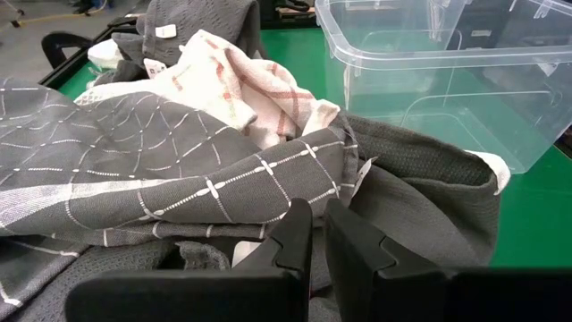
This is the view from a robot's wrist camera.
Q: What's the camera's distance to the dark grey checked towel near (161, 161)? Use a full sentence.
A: Looking through the camera, the dark grey checked towel near (161, 161) is about 23.3 cm away.
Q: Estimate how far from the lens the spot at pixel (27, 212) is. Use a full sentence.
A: Measured from the camera, the spot at pixel (27, 212) is 14.5 cm away.
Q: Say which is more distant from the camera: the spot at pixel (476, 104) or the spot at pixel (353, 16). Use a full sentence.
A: Of the spot at pixel (476, 104) and the spot at pixel (353, 16), the one farther from the camera is the spot at pixel (353, 16).
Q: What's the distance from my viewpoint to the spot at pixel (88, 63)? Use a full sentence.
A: The distance between the lens and the spot at pixel (88, 63) is 56.4 cm.
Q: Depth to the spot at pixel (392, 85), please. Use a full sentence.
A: The spot at pixel (392, 85) appears at a camera distance of 22.7 cm.
